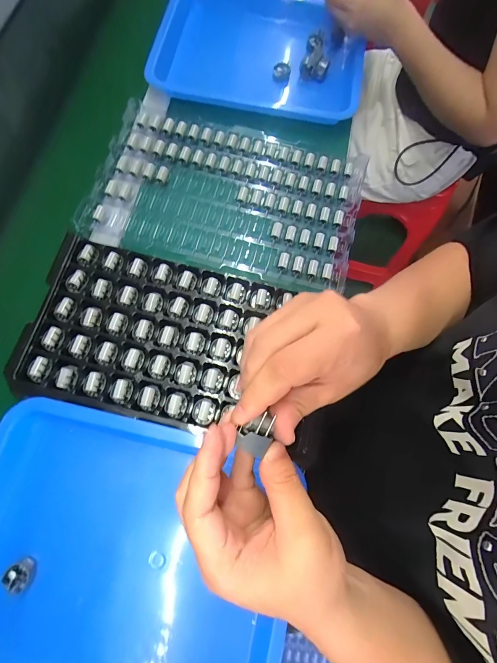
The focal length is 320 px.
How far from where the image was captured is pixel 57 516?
14.59 inches

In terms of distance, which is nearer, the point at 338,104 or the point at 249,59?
the point at 338,104

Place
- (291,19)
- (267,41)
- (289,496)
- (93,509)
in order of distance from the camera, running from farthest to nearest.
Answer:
1. (267,41)
2. (291,19)
3. (93,509)
4. (289,496)

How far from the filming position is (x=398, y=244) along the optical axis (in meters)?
1.129

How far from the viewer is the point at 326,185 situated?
46.9 centimetres

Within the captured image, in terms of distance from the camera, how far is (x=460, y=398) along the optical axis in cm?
27.5

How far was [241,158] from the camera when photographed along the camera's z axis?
0.470 meters

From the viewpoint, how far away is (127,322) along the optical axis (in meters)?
0.392

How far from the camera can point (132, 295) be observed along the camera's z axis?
391 mm

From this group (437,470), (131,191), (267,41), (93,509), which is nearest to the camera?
(437,470)

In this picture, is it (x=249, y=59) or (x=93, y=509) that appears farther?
(x=249, y=59)

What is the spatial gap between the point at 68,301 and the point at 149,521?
28.8 cm

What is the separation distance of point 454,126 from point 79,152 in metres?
1.239

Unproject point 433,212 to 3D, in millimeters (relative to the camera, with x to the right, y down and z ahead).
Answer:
(500, -322, 865)

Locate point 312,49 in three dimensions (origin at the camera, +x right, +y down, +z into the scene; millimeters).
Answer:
(111, -484, 548)

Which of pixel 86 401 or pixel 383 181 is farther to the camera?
pixel 383 181

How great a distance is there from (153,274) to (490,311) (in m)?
0.365

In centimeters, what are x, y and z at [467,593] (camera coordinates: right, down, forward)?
(15.1, 18.0, 22.0)

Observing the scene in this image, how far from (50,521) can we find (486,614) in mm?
414

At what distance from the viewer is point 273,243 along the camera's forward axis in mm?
434

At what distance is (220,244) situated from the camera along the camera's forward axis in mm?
432

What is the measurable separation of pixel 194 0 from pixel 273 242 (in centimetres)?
48.8

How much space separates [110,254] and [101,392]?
17.3 cm
